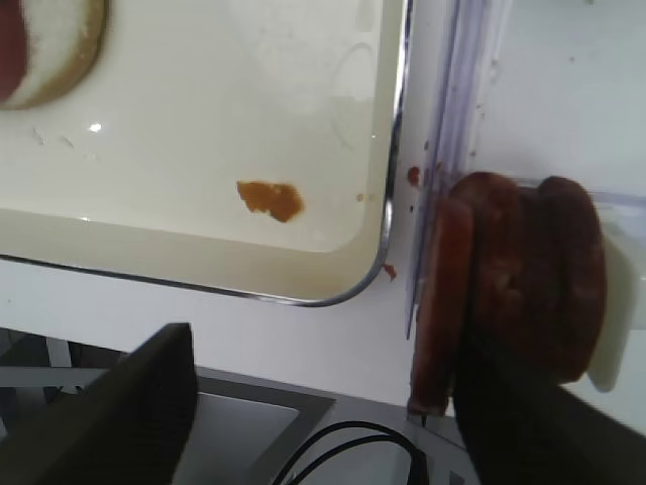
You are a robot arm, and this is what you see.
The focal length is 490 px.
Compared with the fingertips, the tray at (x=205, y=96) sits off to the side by 43 millimeters left.
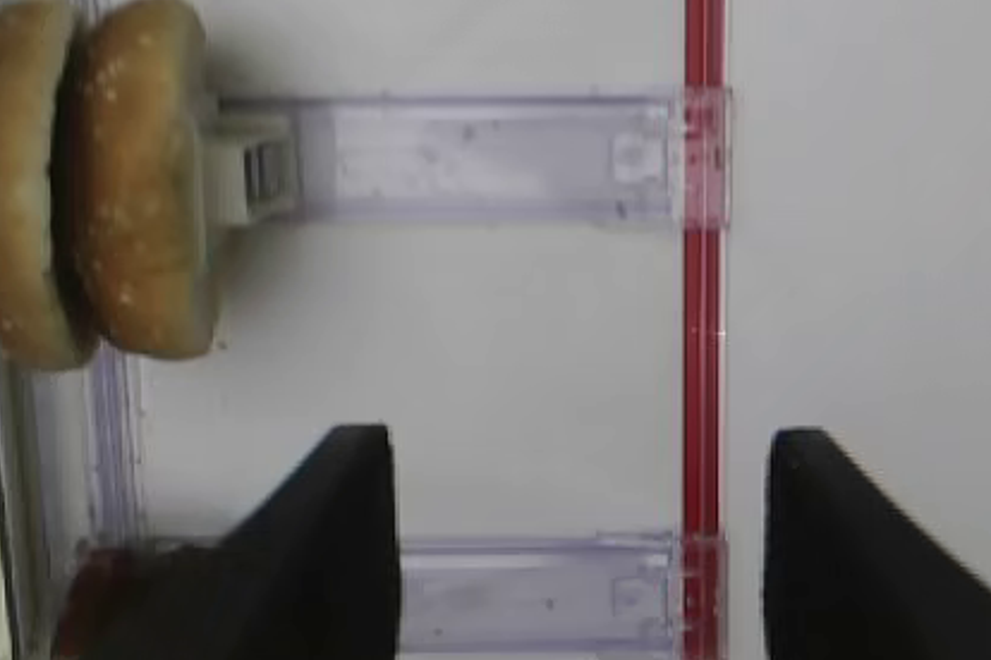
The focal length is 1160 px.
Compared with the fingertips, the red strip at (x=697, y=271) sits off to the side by 33 millimeters right.
